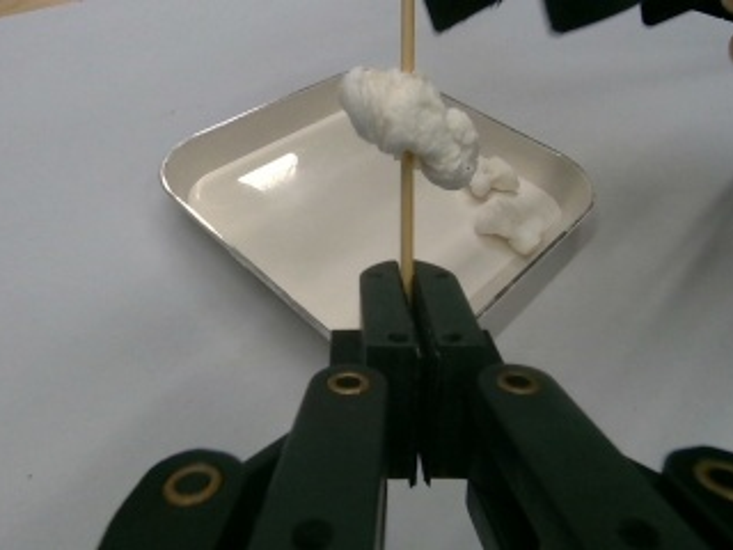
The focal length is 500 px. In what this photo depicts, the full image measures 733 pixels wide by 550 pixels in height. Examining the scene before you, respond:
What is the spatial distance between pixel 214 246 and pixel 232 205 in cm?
2.5

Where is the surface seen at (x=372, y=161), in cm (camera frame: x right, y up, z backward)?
(0.3, 5.7, -24.9)

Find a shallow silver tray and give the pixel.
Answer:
(211, 216)

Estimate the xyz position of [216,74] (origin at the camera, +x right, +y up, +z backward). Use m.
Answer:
(-0.092, 0.123, -0.301)

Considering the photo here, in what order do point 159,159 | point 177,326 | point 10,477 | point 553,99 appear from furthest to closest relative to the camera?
point 553,99
point 159,159
point 177,326
point 10,477

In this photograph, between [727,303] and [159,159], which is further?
[159,159]

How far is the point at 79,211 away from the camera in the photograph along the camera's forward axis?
212mm

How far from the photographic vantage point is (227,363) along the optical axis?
169mm

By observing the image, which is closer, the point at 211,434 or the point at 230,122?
the point at 211,434

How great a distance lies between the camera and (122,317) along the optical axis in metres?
0.177

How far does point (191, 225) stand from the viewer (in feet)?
0.695

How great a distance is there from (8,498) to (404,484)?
0.111m

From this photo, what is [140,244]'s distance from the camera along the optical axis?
20.3cm

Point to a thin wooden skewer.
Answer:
[408,191]

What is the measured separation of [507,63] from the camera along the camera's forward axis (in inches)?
13.50

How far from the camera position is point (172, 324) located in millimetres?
177

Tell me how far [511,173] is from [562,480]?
0.670 ft

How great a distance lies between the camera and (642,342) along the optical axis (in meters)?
0.189

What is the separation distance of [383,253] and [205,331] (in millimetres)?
77
